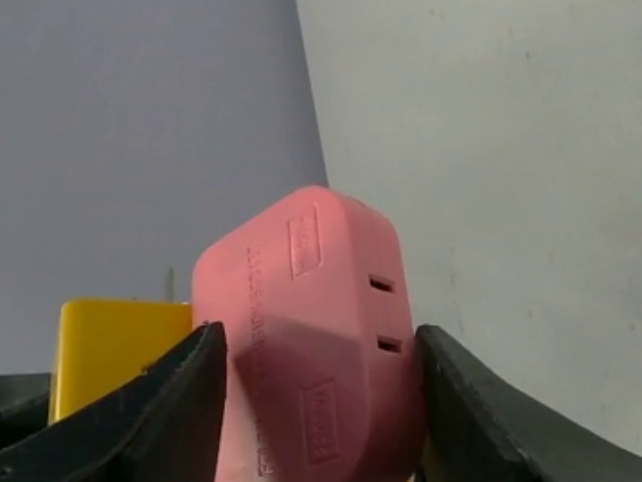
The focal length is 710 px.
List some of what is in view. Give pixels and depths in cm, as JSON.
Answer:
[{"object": "pink plug", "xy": [312, 346], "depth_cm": 13.6}]

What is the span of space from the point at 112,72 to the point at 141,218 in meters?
0.14

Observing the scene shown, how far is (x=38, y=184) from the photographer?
0.68 meters

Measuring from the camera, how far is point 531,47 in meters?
0.34

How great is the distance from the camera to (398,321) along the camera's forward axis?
138 millimetres

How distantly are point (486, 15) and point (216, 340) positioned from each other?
29.4cm

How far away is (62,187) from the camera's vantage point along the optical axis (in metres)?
0.69

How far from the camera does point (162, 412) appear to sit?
0.10 m

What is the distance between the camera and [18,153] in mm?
669

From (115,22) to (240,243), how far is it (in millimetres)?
587

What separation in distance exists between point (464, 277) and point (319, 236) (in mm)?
340

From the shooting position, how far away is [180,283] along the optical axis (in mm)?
729

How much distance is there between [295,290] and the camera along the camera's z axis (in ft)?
0.47

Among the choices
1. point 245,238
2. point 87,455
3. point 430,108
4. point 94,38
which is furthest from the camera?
point 94,38

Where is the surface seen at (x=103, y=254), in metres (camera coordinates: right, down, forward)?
(-0.216, 0.014, 0.704)

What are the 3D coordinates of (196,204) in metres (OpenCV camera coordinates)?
(-0.126, -0.037, 0.723)

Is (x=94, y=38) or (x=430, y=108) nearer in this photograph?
(x=430, y=108)

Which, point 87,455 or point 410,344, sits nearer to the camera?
point 87,455
